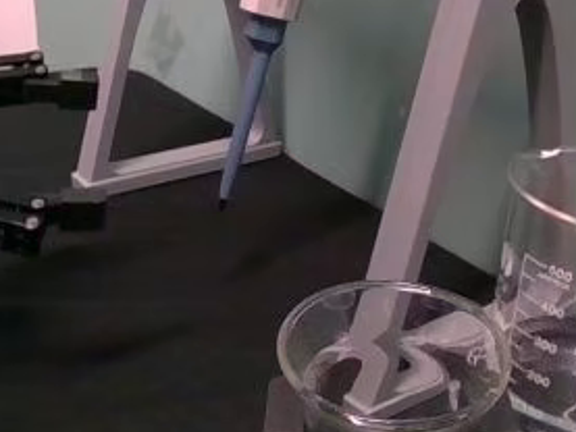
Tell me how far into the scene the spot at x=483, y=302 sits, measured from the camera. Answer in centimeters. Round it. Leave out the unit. 47
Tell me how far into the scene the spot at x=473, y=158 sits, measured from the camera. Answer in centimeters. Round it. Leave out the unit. 50
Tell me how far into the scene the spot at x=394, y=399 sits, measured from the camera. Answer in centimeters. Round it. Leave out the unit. 17
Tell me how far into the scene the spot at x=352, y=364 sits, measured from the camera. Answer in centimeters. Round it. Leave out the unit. 17
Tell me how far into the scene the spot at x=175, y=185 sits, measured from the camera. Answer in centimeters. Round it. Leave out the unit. 60
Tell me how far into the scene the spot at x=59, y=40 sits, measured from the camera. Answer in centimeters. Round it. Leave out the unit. 102
